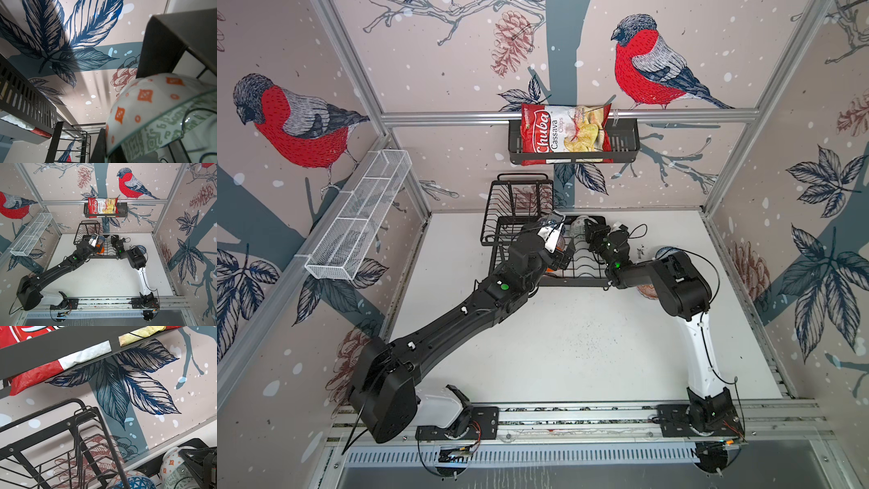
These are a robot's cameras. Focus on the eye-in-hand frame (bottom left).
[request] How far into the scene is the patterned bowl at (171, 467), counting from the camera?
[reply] 15.4 inches
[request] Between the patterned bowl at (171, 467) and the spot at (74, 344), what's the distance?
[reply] 11.6 inches
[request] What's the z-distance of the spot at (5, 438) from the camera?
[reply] 19.6 inches
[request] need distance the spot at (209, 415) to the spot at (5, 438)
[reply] 23.5 inches
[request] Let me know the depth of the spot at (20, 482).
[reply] 21.3 inches
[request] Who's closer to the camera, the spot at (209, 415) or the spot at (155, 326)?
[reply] the spot at (155, 326)
